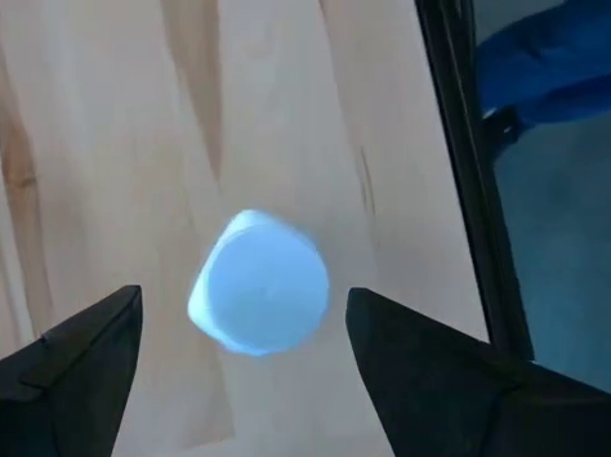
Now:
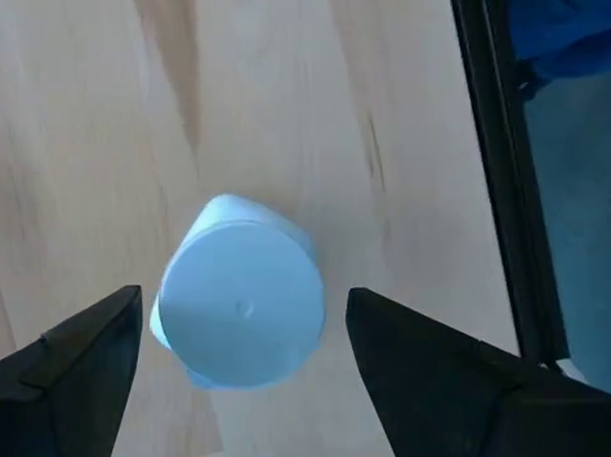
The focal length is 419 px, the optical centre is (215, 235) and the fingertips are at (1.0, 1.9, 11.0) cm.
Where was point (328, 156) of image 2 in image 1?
[328, 180]
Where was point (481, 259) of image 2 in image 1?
[457, 271]
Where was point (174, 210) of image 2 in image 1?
[201, 223]
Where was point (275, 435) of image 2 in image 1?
[280, 421]
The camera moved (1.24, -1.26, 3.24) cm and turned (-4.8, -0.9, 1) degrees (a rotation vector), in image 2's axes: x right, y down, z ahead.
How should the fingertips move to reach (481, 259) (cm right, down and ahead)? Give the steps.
Match in image 1: (457, 271)
Lens distortion: small
Corrected for the turn = (457, 271) rotated by (4.8, 0.9, -1) degrees = (465, 232)
Parallax in y = 232 − 259 = -27 px
Pixels from centre = 232 − 235 = -3 px
Depth = (focal length × move down − pixels from centre × move ahead) ÷ parallax = (419 × (-1.26) − (-3) × 3.24) ÷ (-27) = (-527.94 − (-9.72)) ÷ (-27) = -518.22 ÷ (-27) = 19.2 cm
Right of the camera = (x − centre x) × depth ÷ focal length = (481 − 215) × 19.2 ÷ 419 = 12.2 cm
Down from the camera = (y − centre y) × depth ÷ focal length = (259 − 235) × 19.2 ÷ 419 = 1.1 cm
From the fingertips = (right, down, depth) − fingertips = (12.2, 1.1, 19.2) − (1.0, 1.9, 11.0) = (11.2, -0.8, 8.2) cm
Would the fingertips close on that exact spot? no
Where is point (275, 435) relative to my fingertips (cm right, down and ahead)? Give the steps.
Match in image 1: (280, 421)
Lens distortion: small
Corrected for the turn = (280, 421) rotated by (4.8, 0.9, -1) degrees = (287, 380)
Parallax in y = 380 − 435 = -55 px
Pixels from centre = 380 − 235 = 145 px
Depth = (focal length × move down − pixels from centre × move ahead) ÷ parallax = (419 × (-1.26) − 145 × 3.24) ÷ (-55) = (-527.94 − 469.8) ÷ (-55) = -997.74 ÷ (-55) = 18.1 cm
Right of the camera = (x − centre x) × depth ÷ focal length = (275 − 215) × 18.1 ÷ 419 = 2.6 cm
Down from the camera = (y − centre y) × depth ÷ focal length = (435 − 235) × 18.1 ÷ 419 = 8.6 cm
From the fingertips = (right, down, depth) − fingertips = (2.6, 8.6, 18.1) − (1.0, 1.9, 11.0) = (1.6, 6.7, 7.1) cm
Would the fingertips close on that exact spot? no
